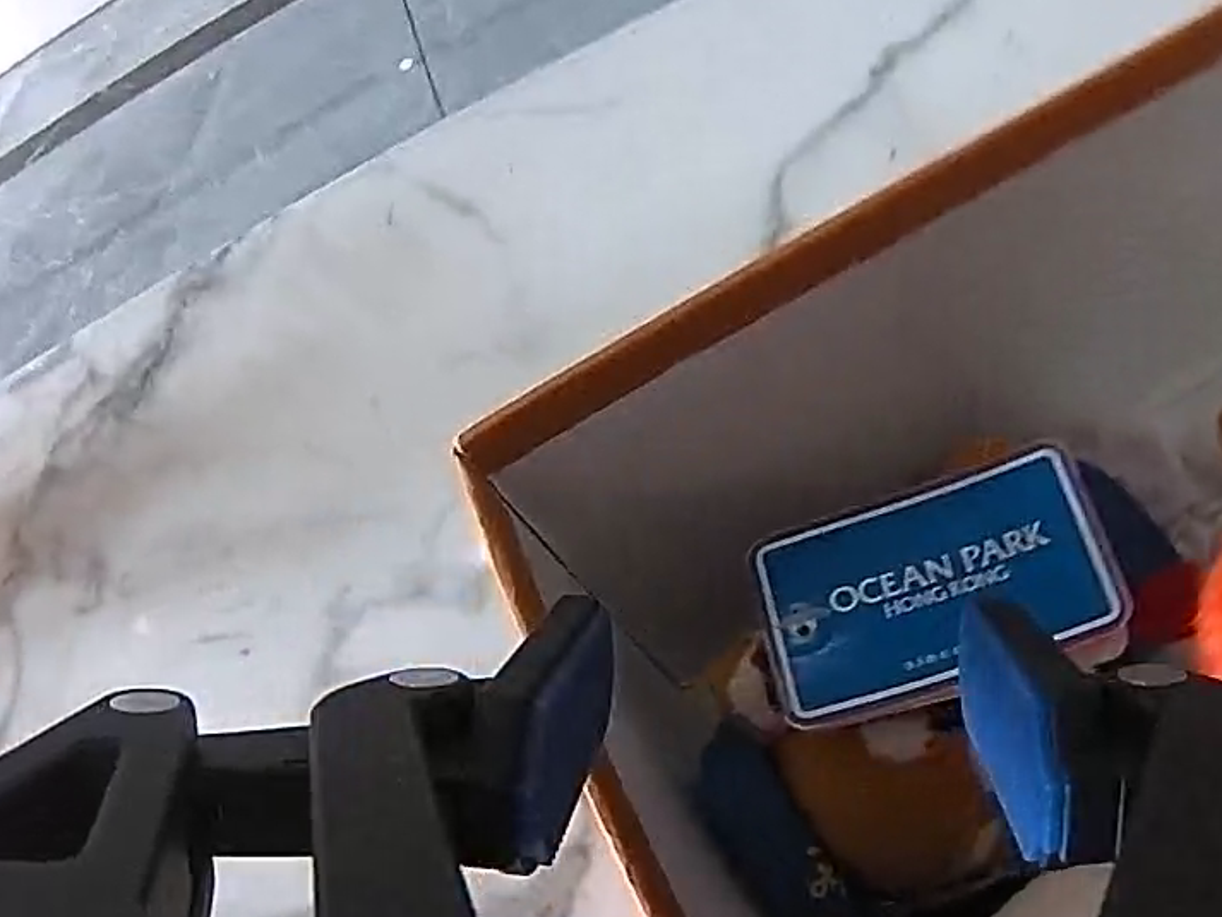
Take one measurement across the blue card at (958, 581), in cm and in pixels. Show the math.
Physical size ~ 5.9 cm
Edges: (770, 647), (1097, 533)
Size in pixels = sqrt((1097 - 770)**2 + (647 - 533)**2) = 346 px
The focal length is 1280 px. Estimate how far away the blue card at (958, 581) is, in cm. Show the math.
Depth = focal length * physical size / size in pixels = 1280 * 5.9 / 346 = 21.8 cm
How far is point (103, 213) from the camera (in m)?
1.178
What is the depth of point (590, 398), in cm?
21.0
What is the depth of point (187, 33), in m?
1.329
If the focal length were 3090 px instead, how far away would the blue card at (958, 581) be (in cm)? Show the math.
Depth = focal length * physical size / size in pixels = 3090 * 5.9 / 346 = 52.7 cm
